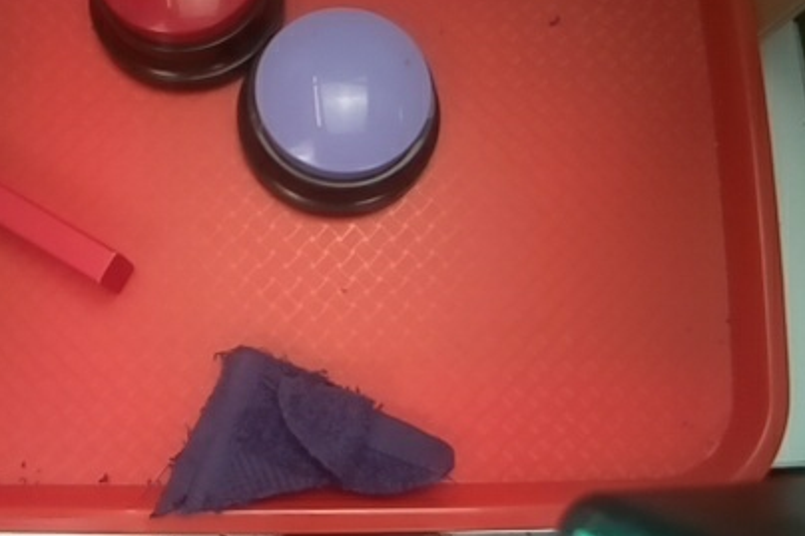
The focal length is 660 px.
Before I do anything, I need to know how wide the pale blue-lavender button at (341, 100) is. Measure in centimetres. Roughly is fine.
Probably around 7 centimetres.
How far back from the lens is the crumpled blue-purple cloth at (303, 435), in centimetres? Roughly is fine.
About 26 centimetres from the camera.
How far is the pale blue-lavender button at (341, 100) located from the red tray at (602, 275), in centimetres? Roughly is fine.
Around 14 centimetres, point to point.
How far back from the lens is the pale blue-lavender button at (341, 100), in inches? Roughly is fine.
Somewhere near 10 inches.
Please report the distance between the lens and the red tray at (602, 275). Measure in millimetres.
Its depth is about 291 millimetres.
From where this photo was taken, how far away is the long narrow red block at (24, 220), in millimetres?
The depth is 259 millimetres.
